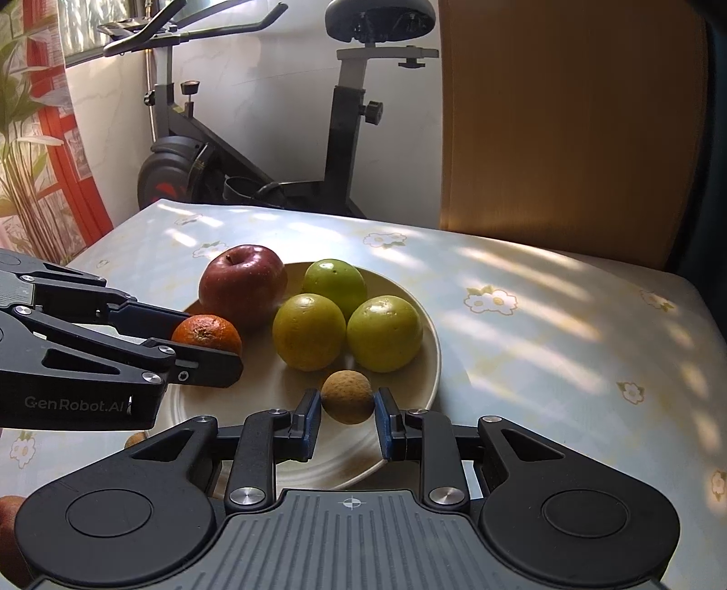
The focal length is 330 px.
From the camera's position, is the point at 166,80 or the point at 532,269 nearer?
the point at 532,269

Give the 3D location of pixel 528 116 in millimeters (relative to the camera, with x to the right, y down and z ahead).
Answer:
(185, -206, 269)

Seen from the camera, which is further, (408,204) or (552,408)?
(408,204)

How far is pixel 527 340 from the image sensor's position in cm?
22.9

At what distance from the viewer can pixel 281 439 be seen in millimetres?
95

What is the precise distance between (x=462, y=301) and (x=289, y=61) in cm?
99.6

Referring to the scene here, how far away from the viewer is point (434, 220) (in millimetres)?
1019

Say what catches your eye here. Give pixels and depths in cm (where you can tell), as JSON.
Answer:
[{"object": "exercise bike", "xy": [236, 150]}, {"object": "small brown round fruit", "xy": [348, 395], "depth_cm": 13.9}, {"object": "cream plate", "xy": [430, 351], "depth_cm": 20.1}, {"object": "red apple", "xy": [243, 284], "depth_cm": 22.0}, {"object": "wooden panel", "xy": [568, 127], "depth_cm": 25.5}]

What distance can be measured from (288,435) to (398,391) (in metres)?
0.11

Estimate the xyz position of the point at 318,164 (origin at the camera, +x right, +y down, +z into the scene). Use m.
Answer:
(-0.099, -0.504, 1.038)

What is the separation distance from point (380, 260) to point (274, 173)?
3.144ft

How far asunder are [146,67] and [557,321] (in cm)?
155.4

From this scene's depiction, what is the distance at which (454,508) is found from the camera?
2.16 inches

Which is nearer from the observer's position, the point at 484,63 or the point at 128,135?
the point at 484,63

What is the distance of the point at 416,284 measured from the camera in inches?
11.49

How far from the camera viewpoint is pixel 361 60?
0.55 m

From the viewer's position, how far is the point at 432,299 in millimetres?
274

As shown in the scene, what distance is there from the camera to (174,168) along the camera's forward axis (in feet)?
2.84
